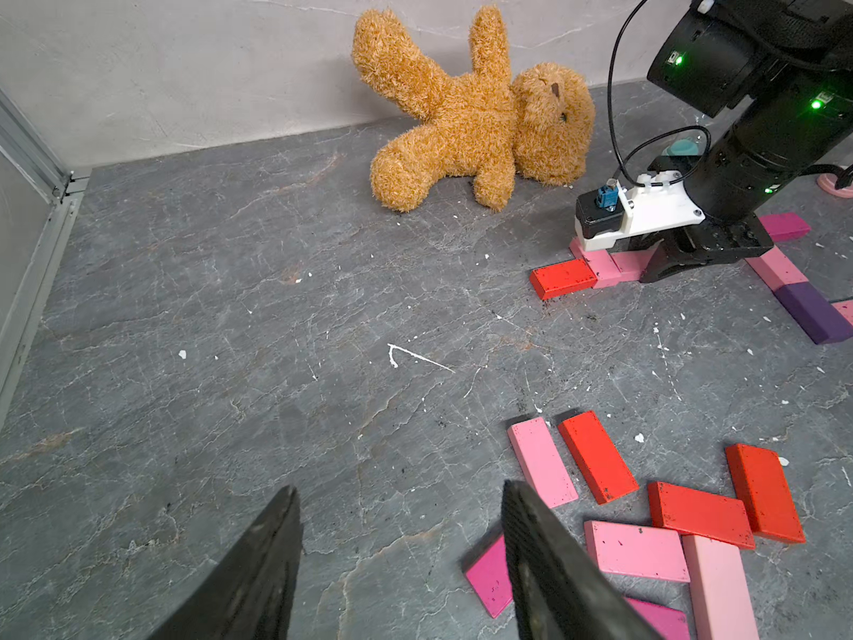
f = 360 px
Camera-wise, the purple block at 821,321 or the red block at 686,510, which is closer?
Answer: The red block sits closer.
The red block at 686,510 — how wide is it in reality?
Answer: My estimate is 2.9 centimetres.
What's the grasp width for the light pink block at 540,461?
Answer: Somewhere near 3.0 centimetres.
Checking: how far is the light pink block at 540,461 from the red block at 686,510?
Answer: Close to 10.1 centimetres.
